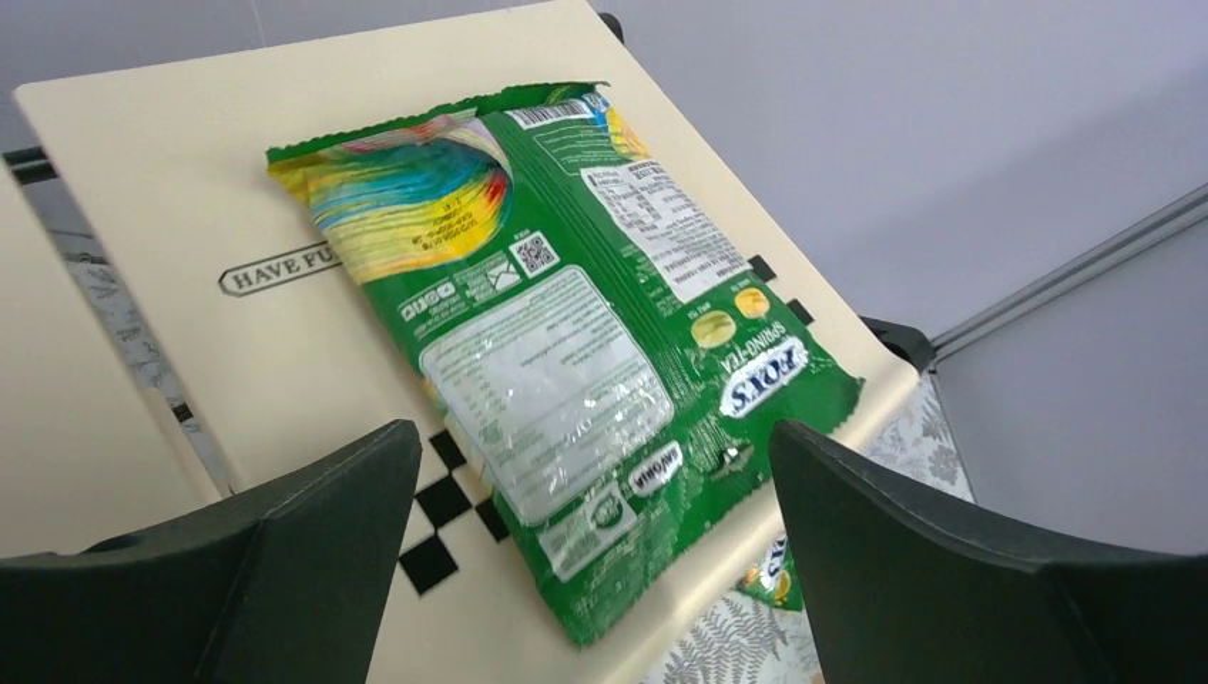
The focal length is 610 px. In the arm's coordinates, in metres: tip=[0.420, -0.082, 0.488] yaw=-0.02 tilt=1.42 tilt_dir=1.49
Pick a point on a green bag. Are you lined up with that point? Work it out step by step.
Green bag: pixel (614, 359)
Going straight down, the gripper lands at: (557, 466)
Error right in the picture ≈ 0.014 m
Error up in the picture ≈ 0.034 m
Picture right, in the arm's axes = (cos(yaw), sin(yaw)) = (cos(-0.02), sin(-0.02)) = (1.000, -0.020)
Picture up, in the arm's axes = (-sin(yaw), cos(yaw)) = (0.020, 1.000)
Move = error right · picture right + error up · picture up = 0.014 · (1.000, -0.020) + 0.034 · (0.020, 1.000) = (0.015, 0.034) m
Goal = tip + move = (0.420, -0.082) + (0.015, 0.034) = (0.435, -0.048) m
Length of the move = √(0.015² + 0.034²) = 0.037 m
Lined up (within 0.02 m)? 0.037 ≥ 0.02, so no
